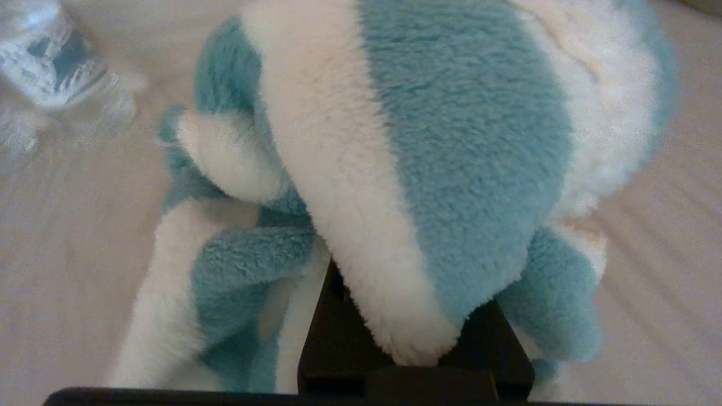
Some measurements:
1. At what distance from the camera does point (85, 128) appear, in mm? Reply in plain English.
In this image, the depth of point (85, 128) is roughly 305 millimetres.
2. At what distance from the camera does point (569, 380) appear, in mm? Reply in plain English.
In this image, the depth of point (569, 380) is roughly 150 millimetres.
3. At what distance from the camera does point (38, 53) appear, in mm? Reply in plain English.
In this image, the depth of point (38, 53) is roughly 266 millimetres.
4. At what distance from the camera does point (115, 110) appear, in mm? Reply in plain English.
In this image, the depth of point (115, 110) is roughly 339 millimetres.
5. At what distance from the camera does point (178, 77) appear, in mm? Reply in plain English.
In this image, the depth of point (178, 77) is roughly 357 millimetres.
6. At what distance from the camera does point (664, 207) appear, in mm? Reply in plain English.
In this image, the depth of point (664, 207) is roughly 191 millimetres.
7. Compute the depth of point (705, 177) in camera coordinates. [mm] Reply in plain English.
Along the camera's viewing axis, point (705, 177) is 197 millimetres out.
8. I'm wondering how far point (178, 77) is from point (664, 207). [mm] Reply in plain English.
The distance of point (664, 207) from point (178, 77) is about 396 millimetres.
